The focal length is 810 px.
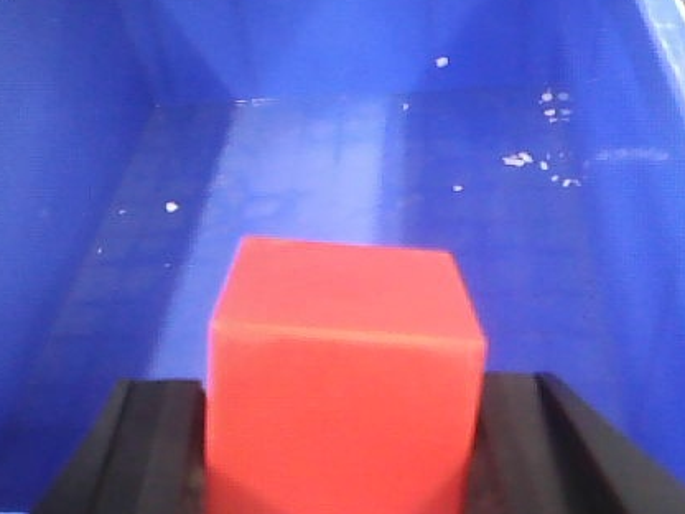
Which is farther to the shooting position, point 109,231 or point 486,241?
point 109,231

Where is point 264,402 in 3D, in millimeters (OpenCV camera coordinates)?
(-10, 18, 104)

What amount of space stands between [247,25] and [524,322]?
0.302 meters

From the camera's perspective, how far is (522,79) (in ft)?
1.958

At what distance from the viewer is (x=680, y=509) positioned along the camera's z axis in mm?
80

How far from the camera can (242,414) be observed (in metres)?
0.105

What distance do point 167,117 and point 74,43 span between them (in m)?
0.120

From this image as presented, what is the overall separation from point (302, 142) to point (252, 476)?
48.7cm

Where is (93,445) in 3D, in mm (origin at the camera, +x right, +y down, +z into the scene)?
(-29, 22, 96)

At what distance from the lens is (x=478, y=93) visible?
1.966 ft

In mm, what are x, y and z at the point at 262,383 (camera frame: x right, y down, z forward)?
(-10, 16, 102)

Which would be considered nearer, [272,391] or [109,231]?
[272,391]

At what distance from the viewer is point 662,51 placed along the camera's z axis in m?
0.317

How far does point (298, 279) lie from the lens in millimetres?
114

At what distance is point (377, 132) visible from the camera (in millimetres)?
580

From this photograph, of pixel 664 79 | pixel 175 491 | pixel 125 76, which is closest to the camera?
pixel 175 491

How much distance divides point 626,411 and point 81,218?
33.6 centimetres

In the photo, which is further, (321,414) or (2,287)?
(2,287)

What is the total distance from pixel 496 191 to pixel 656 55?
203 mm

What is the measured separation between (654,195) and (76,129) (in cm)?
34.8

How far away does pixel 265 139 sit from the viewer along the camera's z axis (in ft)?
1.937

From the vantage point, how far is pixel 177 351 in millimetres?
455

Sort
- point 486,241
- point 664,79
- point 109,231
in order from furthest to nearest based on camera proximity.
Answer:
point 109,231 > point 486,241 > point 664,79
